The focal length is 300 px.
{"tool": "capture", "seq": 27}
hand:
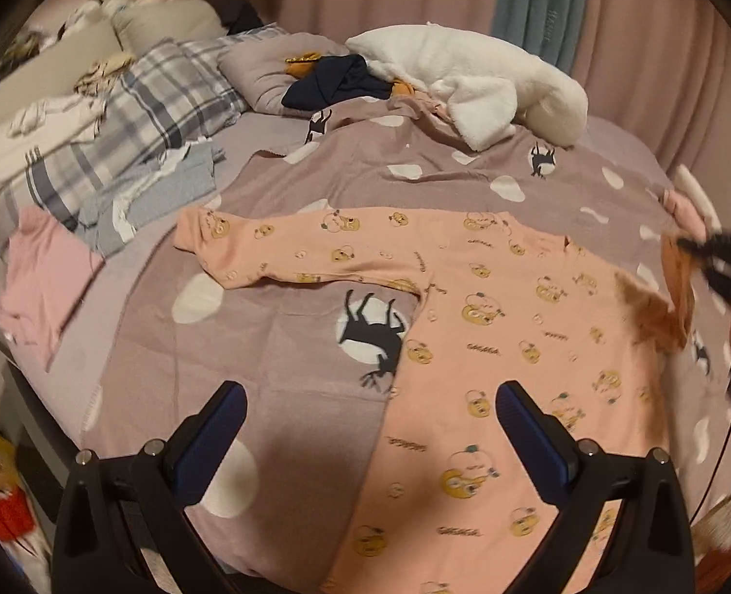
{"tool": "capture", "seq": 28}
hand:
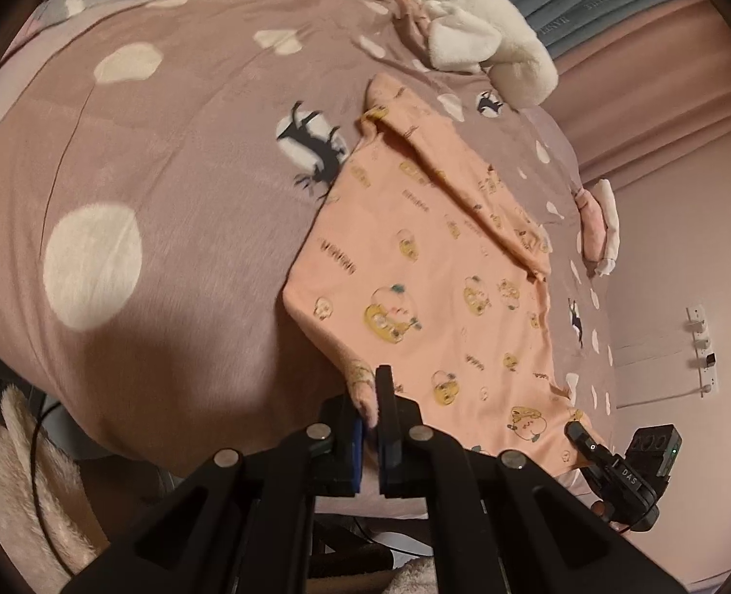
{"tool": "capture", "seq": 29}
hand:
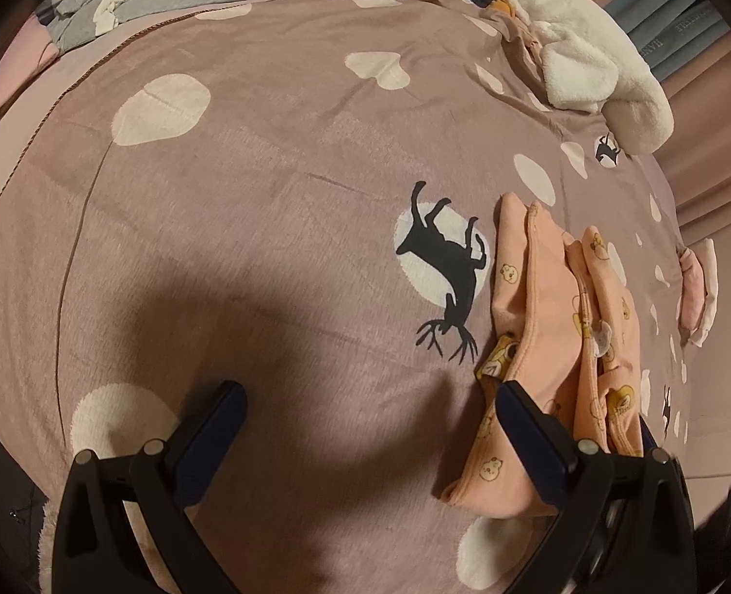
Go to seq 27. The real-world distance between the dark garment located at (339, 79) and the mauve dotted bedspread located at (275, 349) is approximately 61cm.
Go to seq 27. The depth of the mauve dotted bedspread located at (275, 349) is 25cm.
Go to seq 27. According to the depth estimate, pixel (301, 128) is 58cm from the camera.
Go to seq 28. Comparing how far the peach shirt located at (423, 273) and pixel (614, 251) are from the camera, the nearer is the peach shirt located at (423, 273).
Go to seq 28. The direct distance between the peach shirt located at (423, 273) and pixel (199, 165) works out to 18cm.
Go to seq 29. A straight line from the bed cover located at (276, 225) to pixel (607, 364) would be 21cm long.
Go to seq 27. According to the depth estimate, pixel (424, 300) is 28cm from the camera.
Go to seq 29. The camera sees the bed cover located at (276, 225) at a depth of 13cm.
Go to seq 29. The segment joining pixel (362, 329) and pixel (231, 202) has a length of 8cm.
